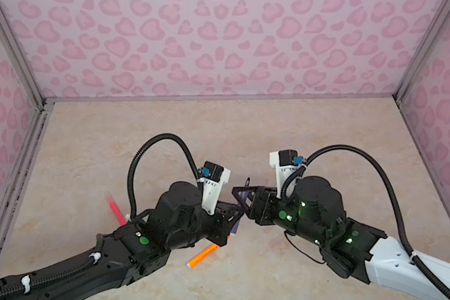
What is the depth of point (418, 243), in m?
0.925
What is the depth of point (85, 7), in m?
1.018
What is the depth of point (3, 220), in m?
1.003
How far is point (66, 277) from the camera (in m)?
0.492
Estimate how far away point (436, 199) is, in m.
1.004
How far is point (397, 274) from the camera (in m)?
0.536
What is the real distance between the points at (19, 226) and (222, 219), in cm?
57.6
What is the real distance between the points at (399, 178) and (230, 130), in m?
0.487
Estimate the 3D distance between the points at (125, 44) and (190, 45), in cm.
19.1
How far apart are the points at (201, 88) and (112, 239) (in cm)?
74.5
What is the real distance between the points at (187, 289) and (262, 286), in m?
0.170
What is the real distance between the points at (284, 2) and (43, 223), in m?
0.855
